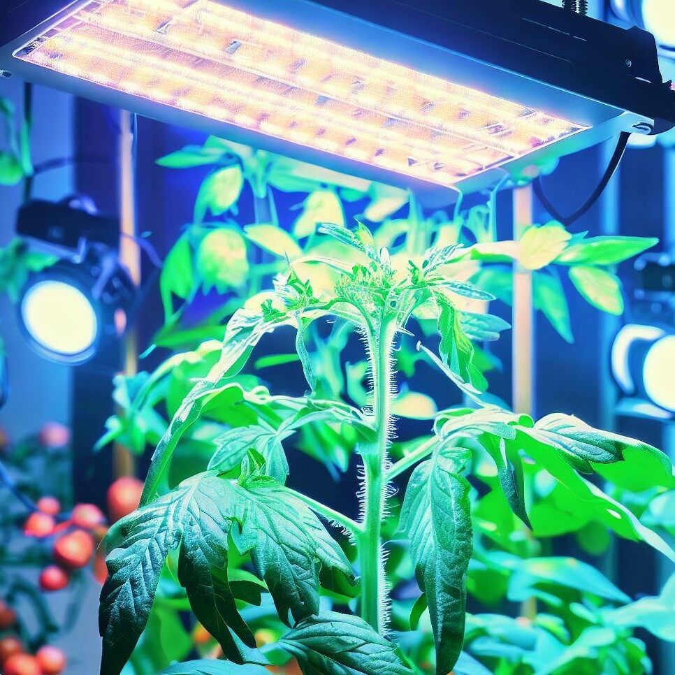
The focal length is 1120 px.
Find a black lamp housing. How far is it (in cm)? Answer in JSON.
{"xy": [79, 271], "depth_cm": 126.5}
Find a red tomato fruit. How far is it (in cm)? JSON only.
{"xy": [124, 497], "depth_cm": 127.2}
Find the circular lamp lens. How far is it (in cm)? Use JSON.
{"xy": [59, 318], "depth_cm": 125.7}
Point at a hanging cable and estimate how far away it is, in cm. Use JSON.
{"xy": [595, 192], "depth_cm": 117.2}
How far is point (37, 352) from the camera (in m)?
1.252
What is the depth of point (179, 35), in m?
0.958
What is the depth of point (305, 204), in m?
1.395
